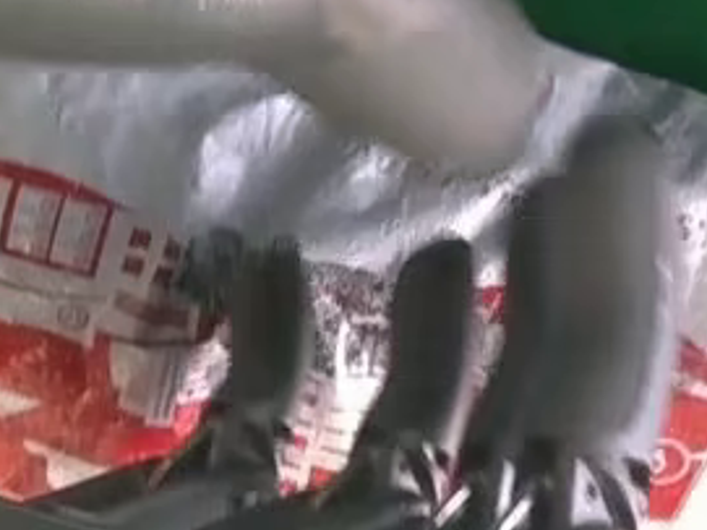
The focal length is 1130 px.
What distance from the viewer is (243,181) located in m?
0.46

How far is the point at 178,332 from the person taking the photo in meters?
0.47

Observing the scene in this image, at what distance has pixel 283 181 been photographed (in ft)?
1.51

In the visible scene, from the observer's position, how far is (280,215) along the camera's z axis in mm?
459
